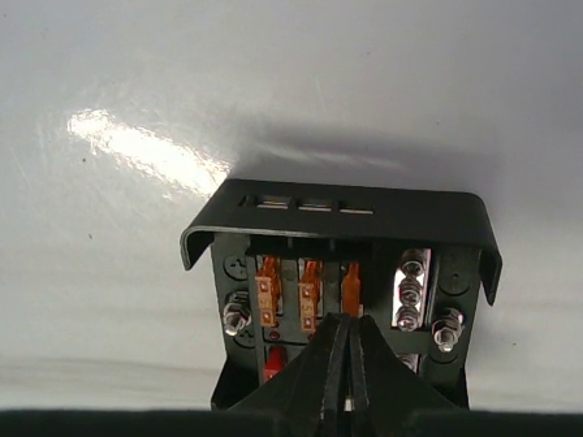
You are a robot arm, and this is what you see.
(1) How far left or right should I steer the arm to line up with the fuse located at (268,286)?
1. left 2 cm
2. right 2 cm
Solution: 1. left 2 cm
